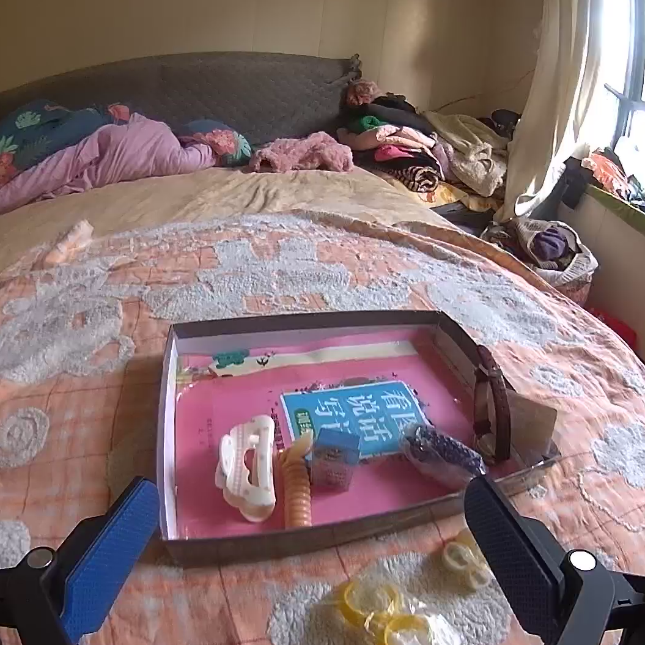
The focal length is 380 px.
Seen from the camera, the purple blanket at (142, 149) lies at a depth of 111.0 cm.
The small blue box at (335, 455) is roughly 3.1 cm across.
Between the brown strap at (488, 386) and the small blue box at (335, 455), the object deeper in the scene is the brown strap.
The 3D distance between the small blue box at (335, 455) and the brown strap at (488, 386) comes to 16.0 cm.
